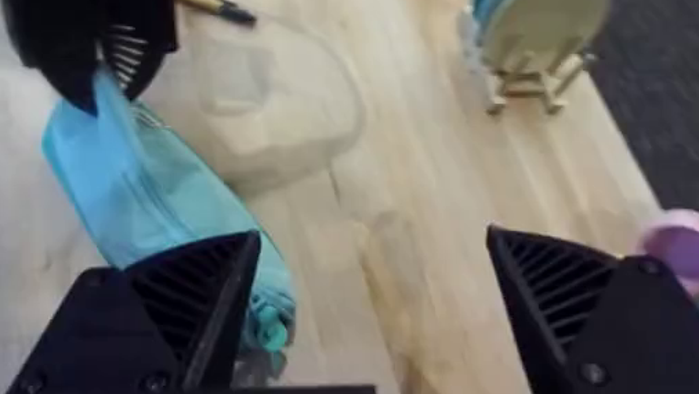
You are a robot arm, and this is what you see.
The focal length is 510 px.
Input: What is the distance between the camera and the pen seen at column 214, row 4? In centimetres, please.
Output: 46.6 centimeters.
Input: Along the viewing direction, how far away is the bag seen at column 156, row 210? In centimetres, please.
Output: 29.4 centimeters.
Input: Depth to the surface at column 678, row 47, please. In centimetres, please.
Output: 201.2 centimeters.
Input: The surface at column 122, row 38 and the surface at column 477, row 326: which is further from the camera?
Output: The surface at column 477, row 326.
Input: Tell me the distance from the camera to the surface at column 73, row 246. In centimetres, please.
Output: 36.1 centimeters.
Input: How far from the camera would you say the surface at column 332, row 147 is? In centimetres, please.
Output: 43.8 centimeters.
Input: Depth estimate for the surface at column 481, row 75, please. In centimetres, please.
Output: 49.9 centimeters.
